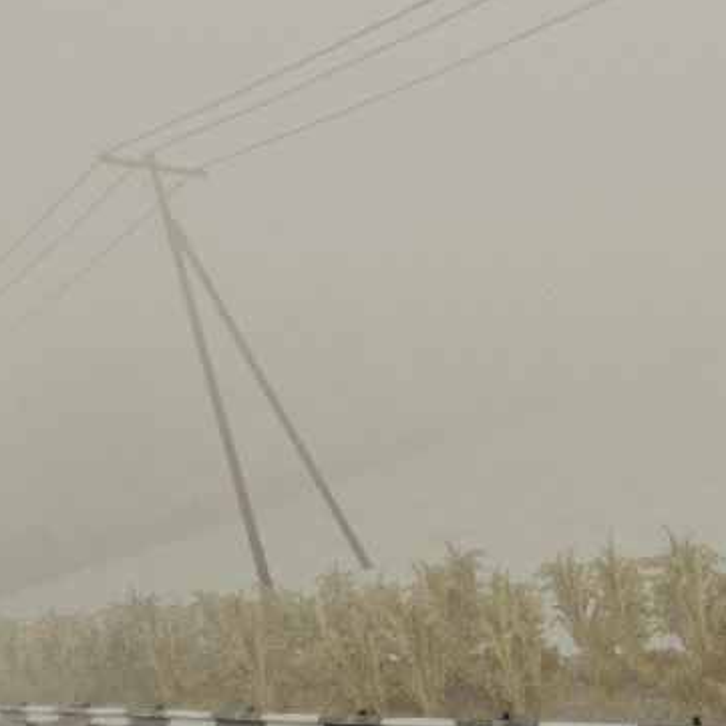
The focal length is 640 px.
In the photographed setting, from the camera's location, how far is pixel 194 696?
12.2 m

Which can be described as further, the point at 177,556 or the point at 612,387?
the point at 612,387

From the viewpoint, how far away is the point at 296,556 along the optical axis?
2704 cm

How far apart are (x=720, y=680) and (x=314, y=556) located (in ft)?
65.3

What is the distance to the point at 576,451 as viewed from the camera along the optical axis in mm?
33314

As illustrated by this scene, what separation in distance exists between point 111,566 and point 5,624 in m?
16.6

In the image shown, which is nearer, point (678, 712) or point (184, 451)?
point (678, 712)

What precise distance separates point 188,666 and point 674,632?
368 inches

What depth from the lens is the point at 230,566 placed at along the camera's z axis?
1152 inches

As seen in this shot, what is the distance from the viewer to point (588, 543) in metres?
17.0

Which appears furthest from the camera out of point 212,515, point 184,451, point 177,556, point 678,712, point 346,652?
point 184,451

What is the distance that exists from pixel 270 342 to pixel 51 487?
87.5ft

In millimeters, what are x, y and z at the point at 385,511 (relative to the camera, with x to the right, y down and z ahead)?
(1145, 7552, 31106)

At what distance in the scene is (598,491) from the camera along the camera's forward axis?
23.0m

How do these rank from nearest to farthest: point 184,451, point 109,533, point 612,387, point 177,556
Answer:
point 177,556 < point 109,533 < point 612,387 < point 184,451

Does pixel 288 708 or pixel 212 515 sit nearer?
pixel 288 708

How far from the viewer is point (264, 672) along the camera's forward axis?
10052mm

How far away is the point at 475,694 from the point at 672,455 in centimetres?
2027
